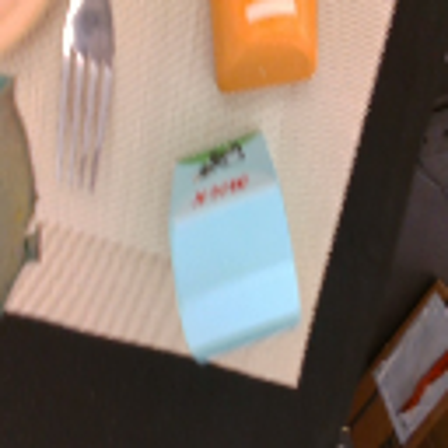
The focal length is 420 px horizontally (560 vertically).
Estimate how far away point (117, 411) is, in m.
0.29
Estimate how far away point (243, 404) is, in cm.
28.2
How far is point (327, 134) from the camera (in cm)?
23.8
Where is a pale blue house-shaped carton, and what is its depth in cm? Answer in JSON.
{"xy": [232, 260], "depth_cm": 19.7}
